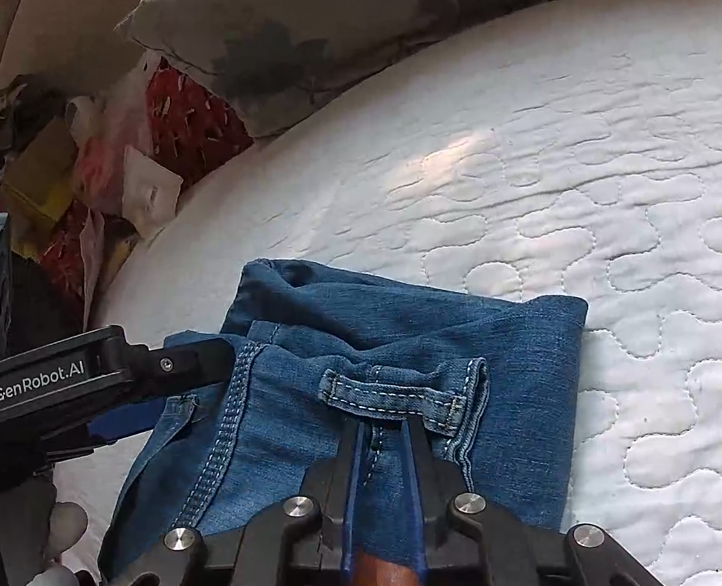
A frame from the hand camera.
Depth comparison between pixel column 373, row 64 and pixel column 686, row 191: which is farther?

pixel column 373, row 64

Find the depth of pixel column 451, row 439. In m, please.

0.101 metres

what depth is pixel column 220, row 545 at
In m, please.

0.064 metres

